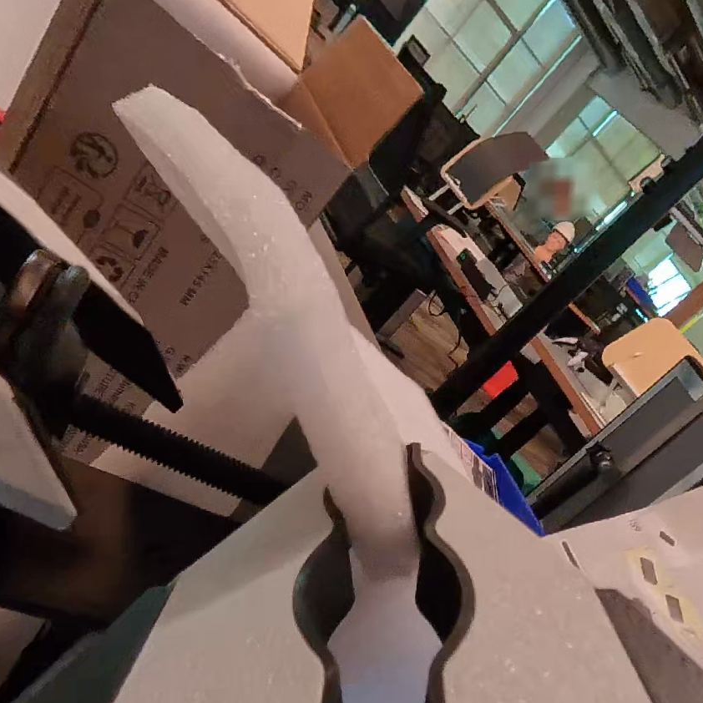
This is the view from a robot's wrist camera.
Order the spot at x=328, y=509 and the spot at x=18, y=219 by distance to the camera: which is closest? -> The spot at x=328, y=509 sits closer.
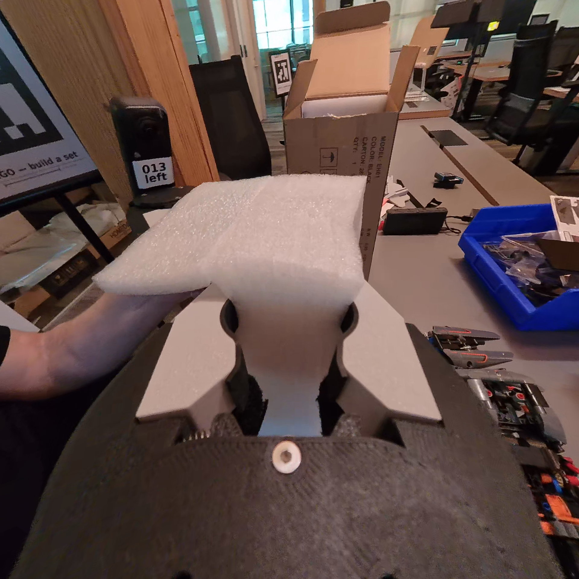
Order the slab @ x=250, y=232 and the grey table @ x=423, y=275 by distance to the camera: which is closest? -> The slab sits closer.
